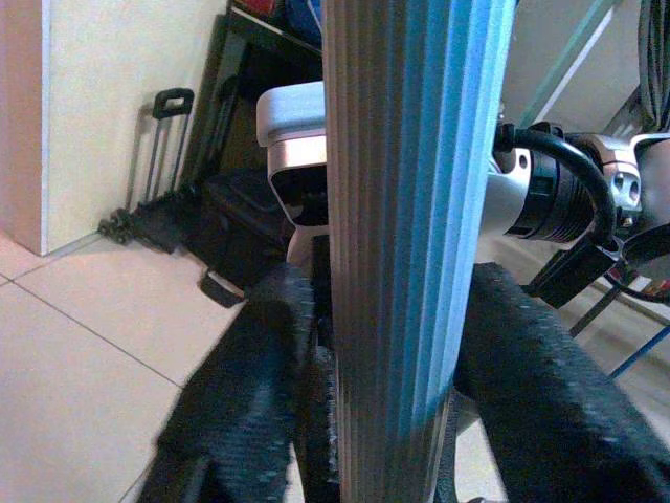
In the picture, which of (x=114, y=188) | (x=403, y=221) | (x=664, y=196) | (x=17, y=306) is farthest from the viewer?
(x=114, y=188)

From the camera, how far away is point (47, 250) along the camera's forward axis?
3.216 ft

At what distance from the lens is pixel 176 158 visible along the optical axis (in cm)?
123.4

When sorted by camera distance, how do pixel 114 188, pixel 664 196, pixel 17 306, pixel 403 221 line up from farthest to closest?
pixel 114 188 → pixel 17 306 → pixel 664 196 → pixel 403 221

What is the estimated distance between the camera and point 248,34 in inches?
43.81

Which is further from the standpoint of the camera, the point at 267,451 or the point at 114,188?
the point at 114,188

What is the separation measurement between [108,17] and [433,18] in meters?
1.025

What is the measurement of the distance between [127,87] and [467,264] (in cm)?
109.8

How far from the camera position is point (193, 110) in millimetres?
1209

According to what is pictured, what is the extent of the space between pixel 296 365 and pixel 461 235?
0.035 meters

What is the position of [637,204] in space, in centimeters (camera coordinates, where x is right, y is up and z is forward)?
(16.6, 2.5, 23.0)

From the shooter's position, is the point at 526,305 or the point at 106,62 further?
the point at 106,62

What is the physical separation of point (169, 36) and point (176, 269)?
1.886ft

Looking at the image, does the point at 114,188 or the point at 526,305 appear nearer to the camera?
the point at 526,305

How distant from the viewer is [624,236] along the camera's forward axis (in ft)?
0.777

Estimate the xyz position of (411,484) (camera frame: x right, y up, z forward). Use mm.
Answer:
(16, -49, 87)

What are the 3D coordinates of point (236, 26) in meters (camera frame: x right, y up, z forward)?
(-0.268, 0.597, 1.117)

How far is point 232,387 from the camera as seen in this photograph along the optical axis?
0.067 meters

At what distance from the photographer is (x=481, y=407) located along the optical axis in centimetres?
6.9

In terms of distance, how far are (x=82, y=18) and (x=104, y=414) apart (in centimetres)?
75.9

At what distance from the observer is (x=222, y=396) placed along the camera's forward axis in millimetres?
66

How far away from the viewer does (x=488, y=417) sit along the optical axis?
6.7 cm

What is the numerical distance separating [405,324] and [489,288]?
0.023 meters
